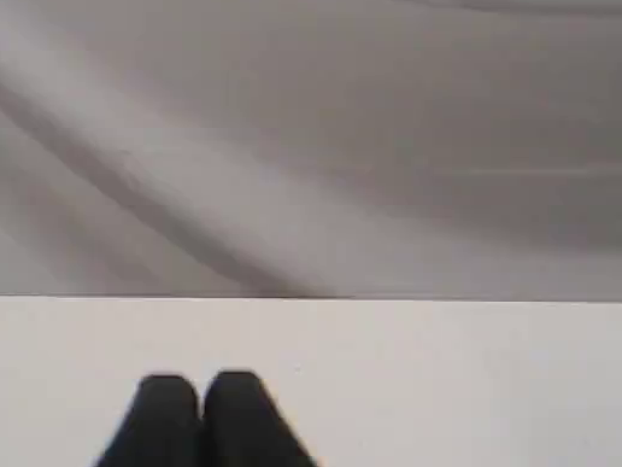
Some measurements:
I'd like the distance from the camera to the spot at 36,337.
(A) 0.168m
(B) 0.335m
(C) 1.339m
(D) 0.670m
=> D
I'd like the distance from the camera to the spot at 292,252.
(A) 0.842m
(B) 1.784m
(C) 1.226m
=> C
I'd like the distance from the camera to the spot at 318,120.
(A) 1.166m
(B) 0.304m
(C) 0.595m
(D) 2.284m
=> A
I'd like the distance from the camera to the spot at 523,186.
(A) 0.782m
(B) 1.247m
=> B
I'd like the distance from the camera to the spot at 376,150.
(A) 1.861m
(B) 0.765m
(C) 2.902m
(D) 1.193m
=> D
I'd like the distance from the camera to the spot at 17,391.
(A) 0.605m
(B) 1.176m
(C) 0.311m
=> A
